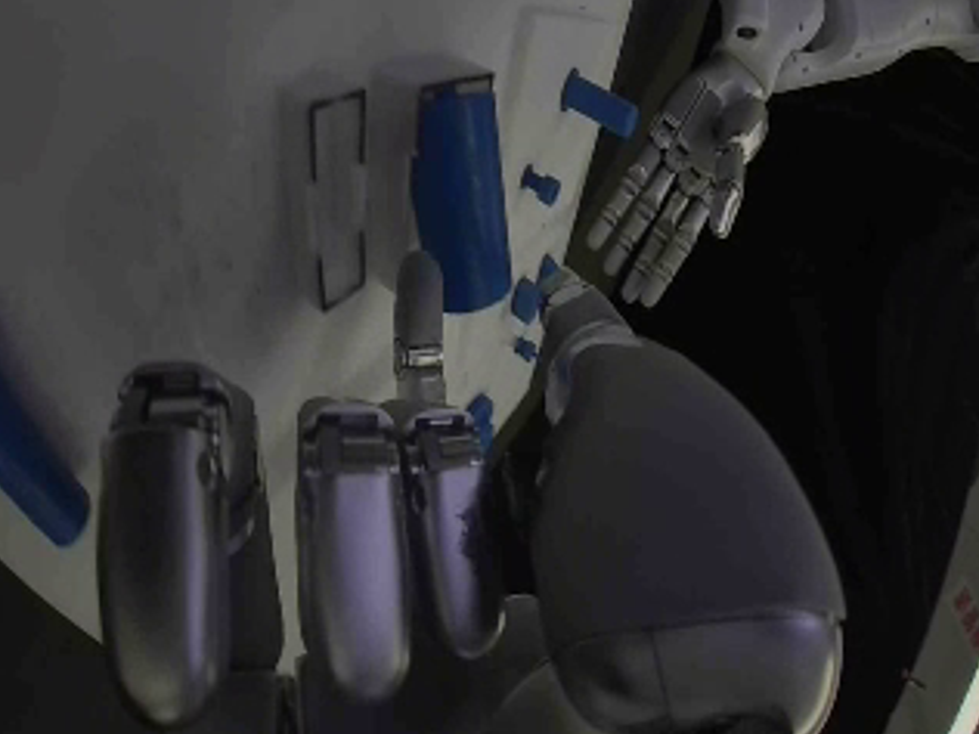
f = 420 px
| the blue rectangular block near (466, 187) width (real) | 2.9 cm |
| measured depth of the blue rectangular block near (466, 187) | 12.5 cm |
